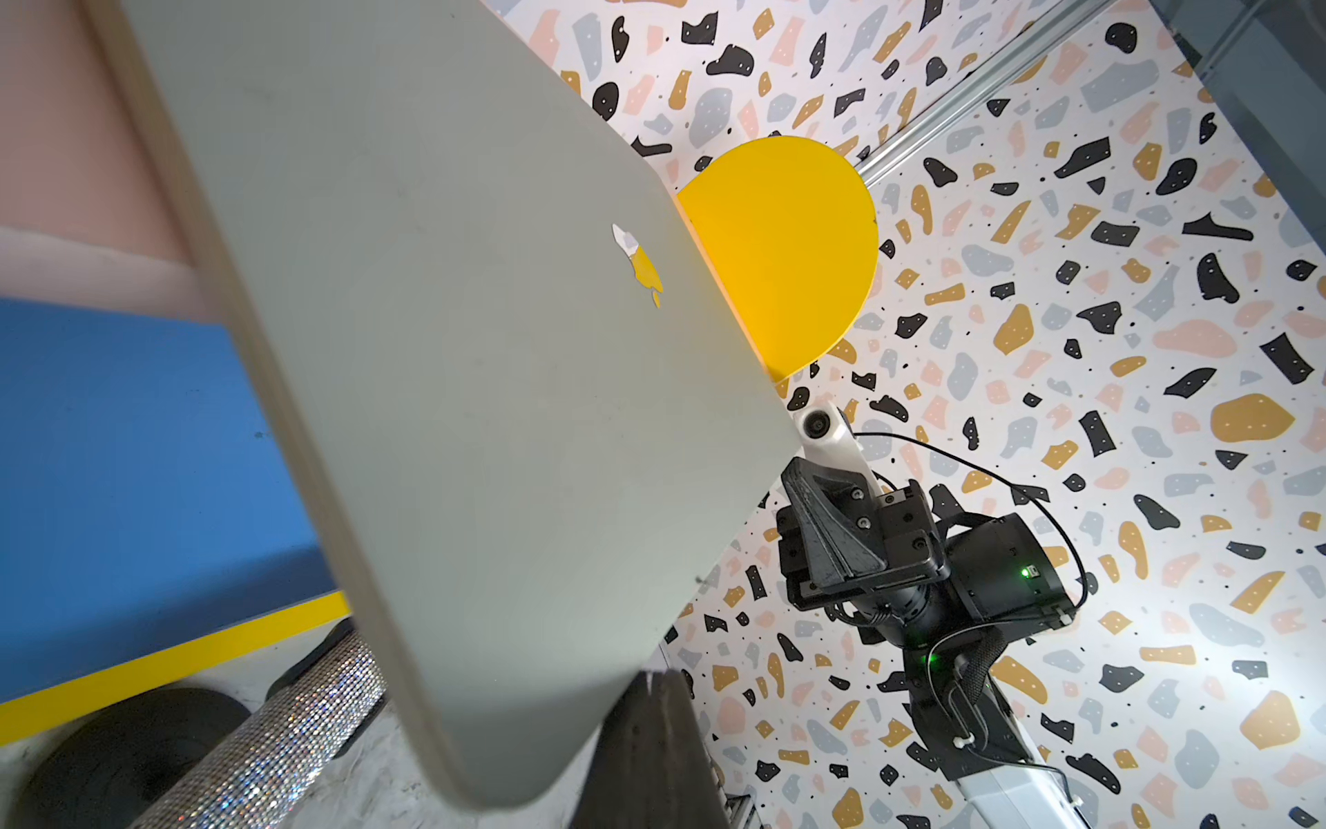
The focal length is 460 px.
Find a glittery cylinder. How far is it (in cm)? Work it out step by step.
Location: (255, 775)
Endpoints: (241, 725), (303, 795)
Size in the image = sqrt((303 - 241)^2 + (795 - 725)^2) = 94 px
Real size ≈ 3.7 cm
Depth = focal length * real size / size in the image = 460 * 3.7 / 94 = 18.1 cm
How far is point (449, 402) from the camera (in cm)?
7.1
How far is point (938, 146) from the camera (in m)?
0.633
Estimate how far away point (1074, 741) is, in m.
0.598
